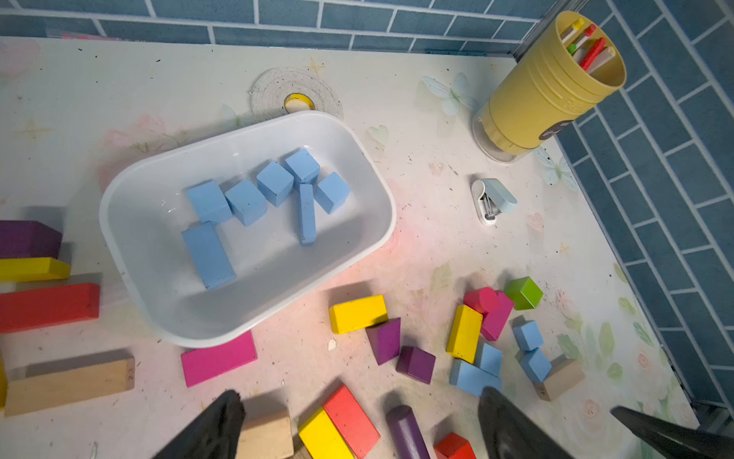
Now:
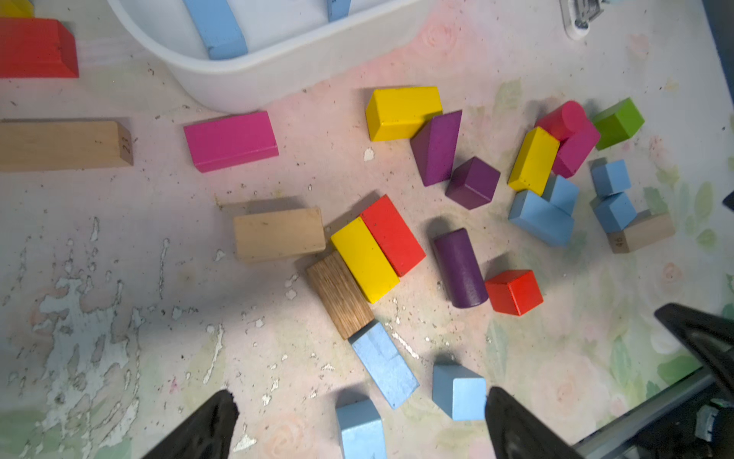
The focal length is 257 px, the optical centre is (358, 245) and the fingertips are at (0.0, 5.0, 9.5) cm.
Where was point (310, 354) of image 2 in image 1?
out of view
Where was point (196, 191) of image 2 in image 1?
[186, 402]
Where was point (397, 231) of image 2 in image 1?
[355, 418]
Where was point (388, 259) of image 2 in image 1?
[349, 446]
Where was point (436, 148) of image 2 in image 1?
[385, 342]
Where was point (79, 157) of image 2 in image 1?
[89, 394]
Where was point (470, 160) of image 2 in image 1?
[412, 343]
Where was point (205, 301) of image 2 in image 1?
out of view
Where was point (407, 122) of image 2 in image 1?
[359, 326]
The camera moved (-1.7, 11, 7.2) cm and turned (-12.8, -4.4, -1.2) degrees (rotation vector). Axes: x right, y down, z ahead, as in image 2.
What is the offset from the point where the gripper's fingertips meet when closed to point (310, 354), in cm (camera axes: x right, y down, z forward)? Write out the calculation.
Same point in image 1: out of view, so can't triangulate
Depth by eye ≈ 20.1 cm
Right of the camera ≈ -3.8 cm
Down from the camera ≈ 7.9 cm
From the fingertips = (right, down, depth) - fingertips = (-3.8, 7.9, 20.1) - (0.0, 5.0, 9.5) = (-3.8, 2.9, 10.6) cm
Between the fingers? no
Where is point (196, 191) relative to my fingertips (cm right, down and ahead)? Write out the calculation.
Same point in image 1: (186, 402)
Lens distortion: small, but non-square pixels can throw off triangulation
Depth by eye ≈ 19.1 cm
Right of the camera ≈ -12.1 cm
Down from the camera ≈ -3.8 cm
From the fingertips = (right, down, depth) - fingertips = (-12.1, -3.8, 19.1) - (0.0, 5.0, 9.5) = (-12.1, -8.8, 9.6) cm
Between the fingers? no
